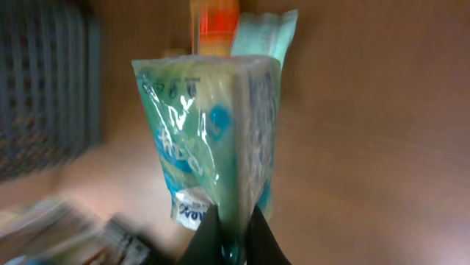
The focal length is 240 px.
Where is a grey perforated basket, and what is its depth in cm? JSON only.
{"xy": [49, 32], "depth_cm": 46.0}
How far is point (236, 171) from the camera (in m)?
0.082
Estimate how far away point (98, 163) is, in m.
0.592
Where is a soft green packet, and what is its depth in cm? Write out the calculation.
Pixel: (266, 29)
Opposite edges: (238, 26), (292, 39)
Size in pixels = √((292 − 238)² + (39 − 26)²) = 56 px
True size ≈ 8.1 cm
Distance = focal length × true size ÷ size in pixels = 240 × 8.1 ÷ 56 = 34.7 cm
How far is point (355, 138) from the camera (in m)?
0.288
